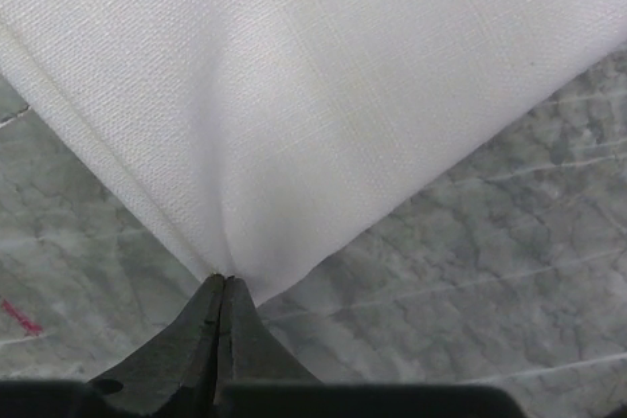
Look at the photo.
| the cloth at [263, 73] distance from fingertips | 60 millimeters |
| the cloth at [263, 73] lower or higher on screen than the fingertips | higher |
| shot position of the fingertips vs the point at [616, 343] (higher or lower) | higher |
